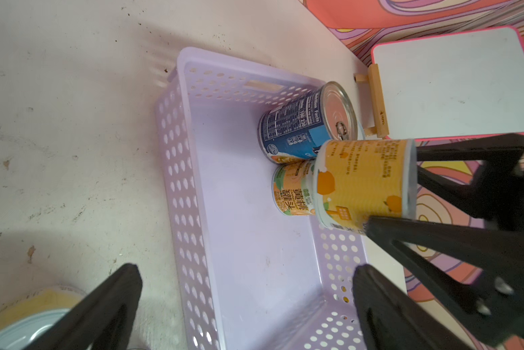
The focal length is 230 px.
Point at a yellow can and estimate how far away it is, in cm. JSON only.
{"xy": [364, 171], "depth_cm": 16.8}
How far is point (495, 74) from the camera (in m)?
0.564
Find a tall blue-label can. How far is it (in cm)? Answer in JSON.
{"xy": [313, 119], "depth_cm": 26.8}
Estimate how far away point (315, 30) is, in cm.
54.3
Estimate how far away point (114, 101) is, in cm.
21.5
